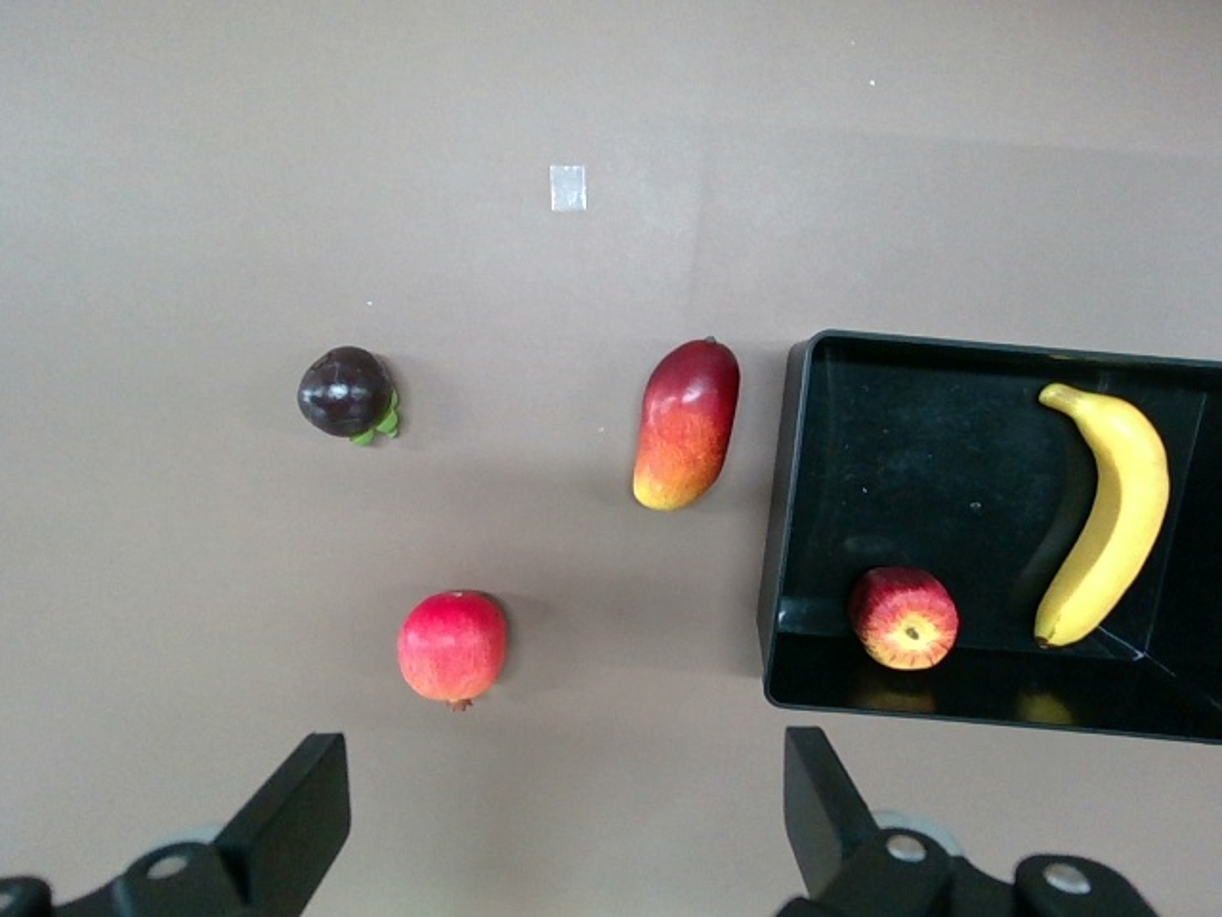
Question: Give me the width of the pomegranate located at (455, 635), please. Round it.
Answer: 8 cm

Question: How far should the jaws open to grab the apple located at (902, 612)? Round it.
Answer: 7 cm

